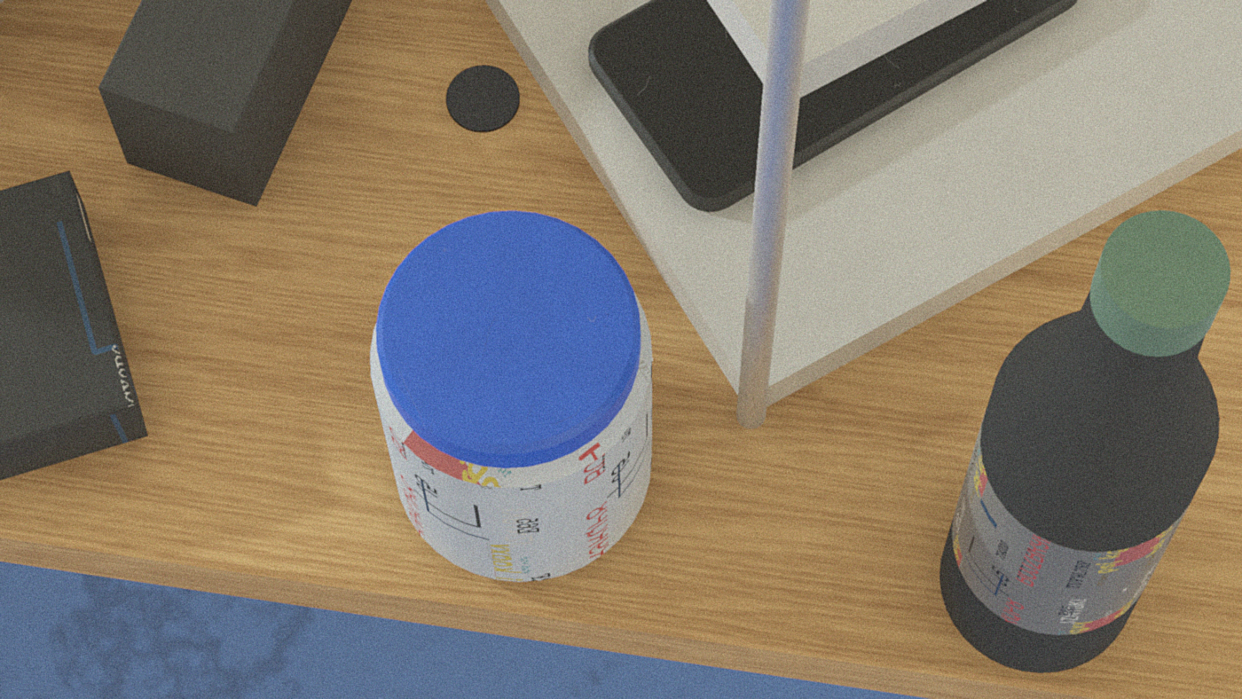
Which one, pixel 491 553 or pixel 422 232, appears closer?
pixel 491 553

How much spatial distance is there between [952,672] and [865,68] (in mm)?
197

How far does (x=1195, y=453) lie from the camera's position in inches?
28.13

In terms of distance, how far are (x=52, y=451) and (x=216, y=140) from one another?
109mm

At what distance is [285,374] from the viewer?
2.912 feet

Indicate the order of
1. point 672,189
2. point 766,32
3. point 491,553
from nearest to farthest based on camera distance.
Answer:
point 766,32, point 491,553, point 672,189

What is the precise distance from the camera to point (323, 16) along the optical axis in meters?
0.91

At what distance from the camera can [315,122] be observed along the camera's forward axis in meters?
0.92

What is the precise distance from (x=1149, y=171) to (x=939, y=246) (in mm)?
73

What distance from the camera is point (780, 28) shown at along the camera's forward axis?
2.114ft

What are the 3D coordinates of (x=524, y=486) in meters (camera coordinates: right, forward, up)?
(-0.027, 0.776, -0.038)

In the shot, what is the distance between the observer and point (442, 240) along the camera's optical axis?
0.78 metres

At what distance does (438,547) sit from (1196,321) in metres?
0.29

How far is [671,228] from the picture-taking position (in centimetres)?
88.7

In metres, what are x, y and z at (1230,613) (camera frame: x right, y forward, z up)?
(0.186, 0.854, -0.081)

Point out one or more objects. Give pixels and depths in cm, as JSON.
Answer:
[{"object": "jar", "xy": [515, 395], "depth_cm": 76.6}, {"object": "bottle", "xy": [1089, 453], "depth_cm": 70.3}]

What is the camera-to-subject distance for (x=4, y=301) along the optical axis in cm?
86.7
